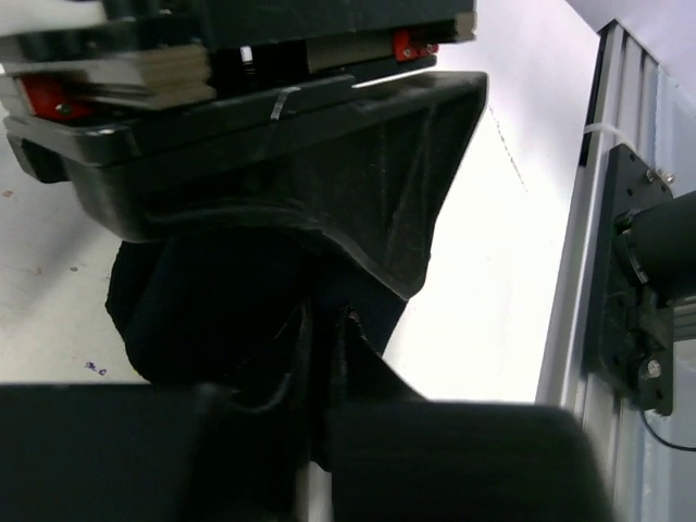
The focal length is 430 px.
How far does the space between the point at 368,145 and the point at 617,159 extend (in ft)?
1.002

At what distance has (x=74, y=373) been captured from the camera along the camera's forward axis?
0.130 meters

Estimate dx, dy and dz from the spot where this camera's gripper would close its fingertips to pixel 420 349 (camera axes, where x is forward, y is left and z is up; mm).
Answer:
(44, -40, -21)

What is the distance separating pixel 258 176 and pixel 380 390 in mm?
46

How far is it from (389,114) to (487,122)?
0.212m

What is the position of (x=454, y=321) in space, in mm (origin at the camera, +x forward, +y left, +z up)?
(209, -53, -28)

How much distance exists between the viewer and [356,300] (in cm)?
14.7

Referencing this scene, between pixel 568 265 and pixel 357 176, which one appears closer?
pixel 357 176

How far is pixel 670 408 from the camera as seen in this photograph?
254mm

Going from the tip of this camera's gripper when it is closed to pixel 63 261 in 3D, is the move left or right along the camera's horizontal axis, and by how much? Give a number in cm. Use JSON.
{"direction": "left", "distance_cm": 8.7}

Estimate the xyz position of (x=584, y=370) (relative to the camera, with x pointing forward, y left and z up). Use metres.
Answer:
(0.241, -0.136, -0.061)

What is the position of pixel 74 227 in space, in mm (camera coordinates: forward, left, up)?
(142, 92, 12)

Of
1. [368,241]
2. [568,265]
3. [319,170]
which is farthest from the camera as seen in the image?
[568,265]

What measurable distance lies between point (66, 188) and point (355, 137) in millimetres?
109

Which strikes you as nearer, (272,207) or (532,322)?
(272,207)

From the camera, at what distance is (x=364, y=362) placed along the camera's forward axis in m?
0.093

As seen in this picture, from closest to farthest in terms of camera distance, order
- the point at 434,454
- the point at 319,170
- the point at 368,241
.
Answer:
the point at 434,454
the point at 319,170
the point at 368,241

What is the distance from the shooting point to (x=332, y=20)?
74 mm

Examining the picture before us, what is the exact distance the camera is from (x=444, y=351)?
20.0 cm

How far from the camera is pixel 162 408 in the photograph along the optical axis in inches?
1.32

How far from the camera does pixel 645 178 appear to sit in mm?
334

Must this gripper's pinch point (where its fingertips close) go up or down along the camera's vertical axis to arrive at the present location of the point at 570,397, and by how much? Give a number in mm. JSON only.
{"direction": "down", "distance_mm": 55}

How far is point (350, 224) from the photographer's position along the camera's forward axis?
0.352 feet

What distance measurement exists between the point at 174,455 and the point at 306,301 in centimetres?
10.6

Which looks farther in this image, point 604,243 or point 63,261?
point 604,243

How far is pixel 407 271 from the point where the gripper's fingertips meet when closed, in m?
0.031
